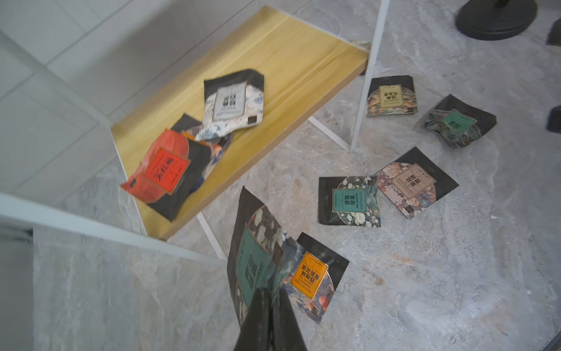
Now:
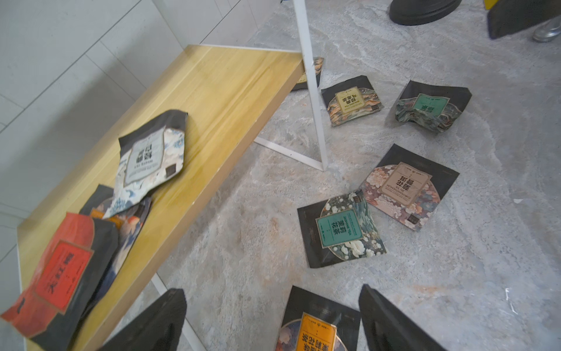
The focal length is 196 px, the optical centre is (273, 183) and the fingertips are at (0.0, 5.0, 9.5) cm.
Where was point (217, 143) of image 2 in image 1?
[286, 109]
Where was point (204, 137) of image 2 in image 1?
[276, 101]
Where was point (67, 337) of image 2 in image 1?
[174, 208]
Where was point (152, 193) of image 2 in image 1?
[233, 132]
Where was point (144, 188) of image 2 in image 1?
[229, 127]
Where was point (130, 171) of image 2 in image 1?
[218, 111]
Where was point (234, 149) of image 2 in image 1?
[298, 117]
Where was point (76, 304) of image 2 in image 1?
[179, 190]
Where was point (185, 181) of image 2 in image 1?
[258, 130]
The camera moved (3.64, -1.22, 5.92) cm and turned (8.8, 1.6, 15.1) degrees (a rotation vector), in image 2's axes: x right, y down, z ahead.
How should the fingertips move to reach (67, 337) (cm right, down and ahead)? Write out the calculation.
Match in image 1: (174, 208)
Lens distortion: small
With the camera's turn undone = (174, 208) rotated by (-8.8, -1.6, -15.1) degrees = (177, 267)
Disparity in x = 177 - 67 = 110 px
Pixels from centre = 177 - 273 = -96 px
Depth = (focal length · move right - pixels from centre · move ahead) / disparity = (196 · 3.64 - (-96) · 5.92) / 110 = (713.44 - (-568.32)) / 110 = 1281.76 / 110 = 11.7 cm
Right of the camera ≈ -12.4 cm
Down from the camera ≈ 8.6 cm
Offset = (right, down, depth) - fingertips = (-12.4, 8.6, 11.7) - (0.0, 5.0, 9.5) = (-12.4, 3.6, 2.2) cm
If I closed now, would that point be between the fingertips? no
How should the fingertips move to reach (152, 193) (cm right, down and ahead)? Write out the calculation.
Match in image 1: (233, 132)
Lens distortion: small
With the camera's turn undone = (233, 132) rotated by (-8.8, -1.6, -15.1) degrees = (220, 175)
Disparity in x = 220 - 152 = 68 px
Pixels from centre = 220 - 273 = -53 px
Depth = (focal length · move right - pixels from centre · move ahead) / disparity = (196 · 3.64 - (-53) · 5.92) / 68 = (713.44 - (-313.76)) / 68 = 1027.2 / 68 = 15.1 cm
Right of the camera = (x - centre x) · depth / focal length = (152 - 273) · 15.1 / 196 = -9.3 cm
Down from the camera = (y - centre y) · depth / focal length = (193 - 183) · 15.1 / 196 = 0.8 cm
Offset = (right, down, depth) - fingertips = (-9.3, 0.8, 15.1) - (0.0, 5.0, 9.5) = (-9.3, -4.2, 5.6) cm
If I closed now, would that point be between the fingertips? no
